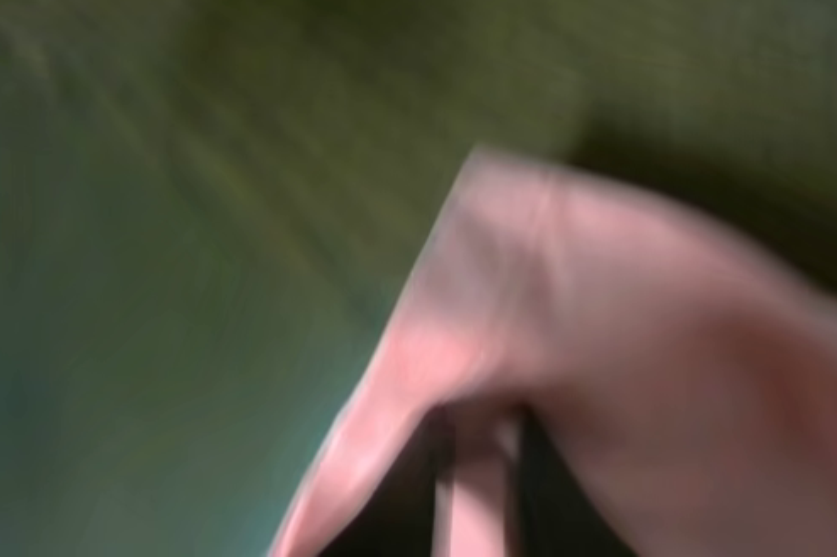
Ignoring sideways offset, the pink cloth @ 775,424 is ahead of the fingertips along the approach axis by 2.3 cm.
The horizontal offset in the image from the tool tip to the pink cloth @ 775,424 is 6.6 cm to the right.
